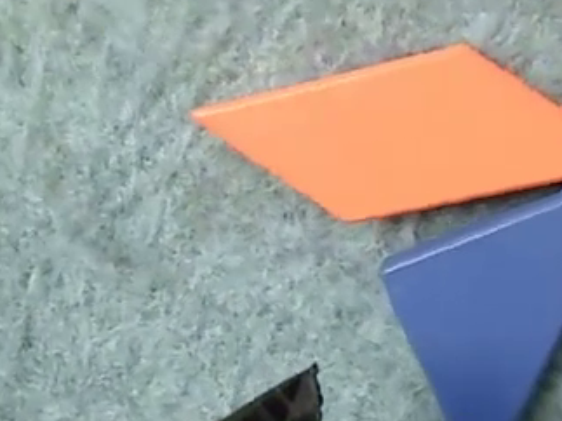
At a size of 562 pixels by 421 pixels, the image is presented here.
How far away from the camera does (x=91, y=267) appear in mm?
163

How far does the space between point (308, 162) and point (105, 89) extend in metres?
0.044

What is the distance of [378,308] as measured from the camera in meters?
0.148

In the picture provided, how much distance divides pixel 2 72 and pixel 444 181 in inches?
3.45

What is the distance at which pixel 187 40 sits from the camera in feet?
0.485

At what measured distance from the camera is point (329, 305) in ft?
0.493

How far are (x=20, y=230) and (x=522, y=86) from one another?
0.338 feet

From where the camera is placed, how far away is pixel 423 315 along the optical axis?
0.136m

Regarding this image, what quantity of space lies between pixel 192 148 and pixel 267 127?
21mm

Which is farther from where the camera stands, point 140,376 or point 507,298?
point 140,376

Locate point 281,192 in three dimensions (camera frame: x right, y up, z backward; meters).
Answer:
(0.000, 0.003, -0.149)

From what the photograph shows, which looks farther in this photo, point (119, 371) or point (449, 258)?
point (119, 371)

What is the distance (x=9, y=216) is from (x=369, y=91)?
0.080 metres

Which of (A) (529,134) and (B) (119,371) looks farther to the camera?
(B) (119,371)

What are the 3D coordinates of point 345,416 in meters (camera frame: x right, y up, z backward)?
(0.013, -0.041, -0.154)

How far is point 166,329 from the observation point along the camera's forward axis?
0.161m

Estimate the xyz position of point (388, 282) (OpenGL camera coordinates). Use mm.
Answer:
(19, -13, -137)

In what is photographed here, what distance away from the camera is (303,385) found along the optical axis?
0.122 meters

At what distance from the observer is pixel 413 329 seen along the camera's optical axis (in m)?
0.137

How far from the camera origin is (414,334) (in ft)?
0.450
